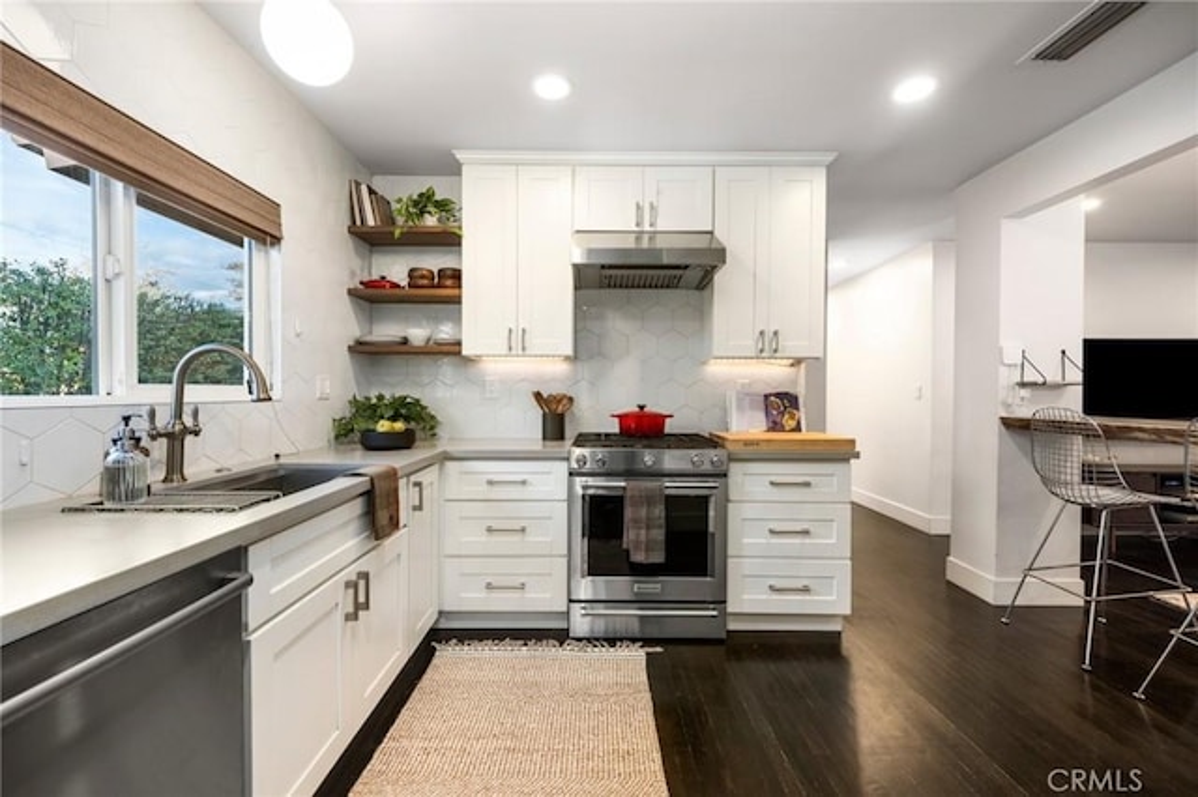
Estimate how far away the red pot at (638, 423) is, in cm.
303.3
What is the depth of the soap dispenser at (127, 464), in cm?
139.6
